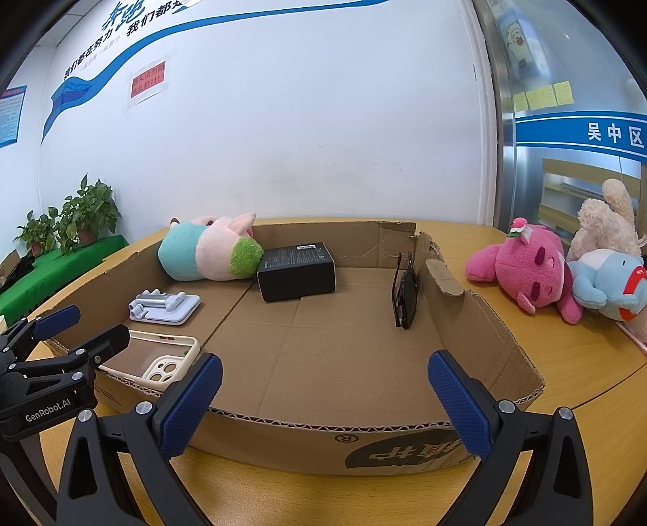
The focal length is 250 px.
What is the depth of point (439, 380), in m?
0.092
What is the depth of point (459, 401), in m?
0.073
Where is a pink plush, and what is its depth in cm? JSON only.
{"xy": [526, 271], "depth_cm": 26.1}
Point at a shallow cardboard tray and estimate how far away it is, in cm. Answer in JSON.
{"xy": [476, 319], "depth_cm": 17.8}
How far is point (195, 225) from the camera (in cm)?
35.4
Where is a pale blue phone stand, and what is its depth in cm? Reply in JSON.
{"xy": [165, 307], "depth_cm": 27.3}
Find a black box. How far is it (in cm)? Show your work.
Pixel: (297, 271)
Opposite edges: (257, 277), (334, 267)
Apparent size = √((334 - 257)² + (277 - 267)²) = 78 px
Physical size ≈ 10.0 cm
Depth = focal length × physical size / apparent size = 250 × 10.0 / 78 = 32.1 cm
